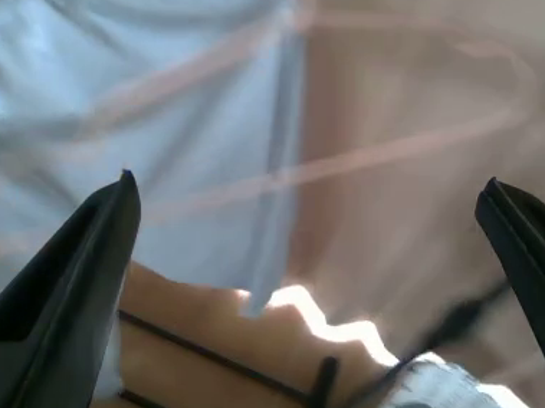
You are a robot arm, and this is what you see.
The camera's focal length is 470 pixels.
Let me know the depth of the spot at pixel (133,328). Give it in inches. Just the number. 41.1
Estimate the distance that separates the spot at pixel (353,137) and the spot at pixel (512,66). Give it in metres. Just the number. 0.233
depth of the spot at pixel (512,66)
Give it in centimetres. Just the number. 51.7
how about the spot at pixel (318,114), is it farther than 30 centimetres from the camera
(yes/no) Yes.
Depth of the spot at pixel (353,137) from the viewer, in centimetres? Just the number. 68.8
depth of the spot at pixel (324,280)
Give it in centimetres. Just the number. 109.7
